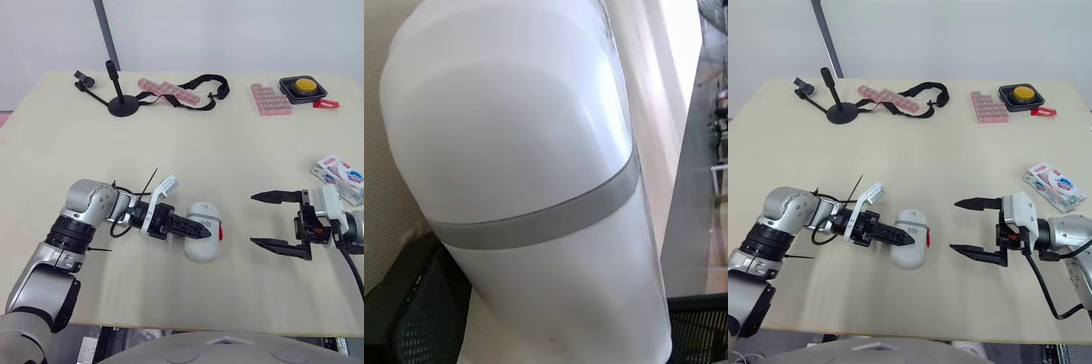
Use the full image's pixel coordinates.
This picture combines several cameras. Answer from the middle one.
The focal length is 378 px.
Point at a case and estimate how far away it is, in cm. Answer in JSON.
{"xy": [525, 176], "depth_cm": 6.2}
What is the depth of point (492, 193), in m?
0.063
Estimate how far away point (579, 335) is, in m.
0.084
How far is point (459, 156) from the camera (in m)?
0.060
